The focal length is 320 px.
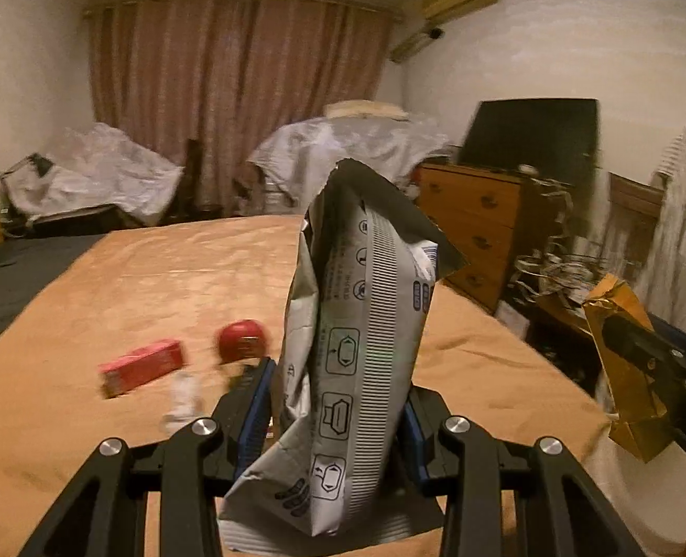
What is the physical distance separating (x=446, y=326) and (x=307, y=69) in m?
2.617

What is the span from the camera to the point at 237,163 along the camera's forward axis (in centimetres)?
238.6

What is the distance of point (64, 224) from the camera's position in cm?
120.5

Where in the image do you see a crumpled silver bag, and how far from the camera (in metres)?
(356, 361), 0.085 metres

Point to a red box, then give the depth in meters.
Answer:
(143, 367), 0.374 meters

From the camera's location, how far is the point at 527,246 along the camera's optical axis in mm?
1194

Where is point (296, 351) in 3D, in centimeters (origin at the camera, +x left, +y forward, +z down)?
(1.3, 8.9, 2.1)

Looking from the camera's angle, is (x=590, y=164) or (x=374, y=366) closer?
(x=374, y=366)

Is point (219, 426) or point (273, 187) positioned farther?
point (273, 187)

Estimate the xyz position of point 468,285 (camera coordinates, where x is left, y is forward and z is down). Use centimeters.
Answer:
(-61.2, 147.9, 3.1)

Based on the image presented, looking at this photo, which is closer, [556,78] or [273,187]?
[556,78]

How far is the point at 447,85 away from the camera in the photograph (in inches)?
80.14

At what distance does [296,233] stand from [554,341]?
3.335ft

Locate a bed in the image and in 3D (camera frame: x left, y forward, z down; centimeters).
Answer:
[198,267], at (39.9, 82.9, -3.2)

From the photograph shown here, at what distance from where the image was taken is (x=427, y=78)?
7.373ft

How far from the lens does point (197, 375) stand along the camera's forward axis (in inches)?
16.06

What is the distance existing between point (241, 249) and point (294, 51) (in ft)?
7.263

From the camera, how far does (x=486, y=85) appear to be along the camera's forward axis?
1.674 m

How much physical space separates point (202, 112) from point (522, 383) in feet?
8.782

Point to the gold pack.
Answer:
[624, 366]

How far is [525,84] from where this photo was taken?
4.515 feet
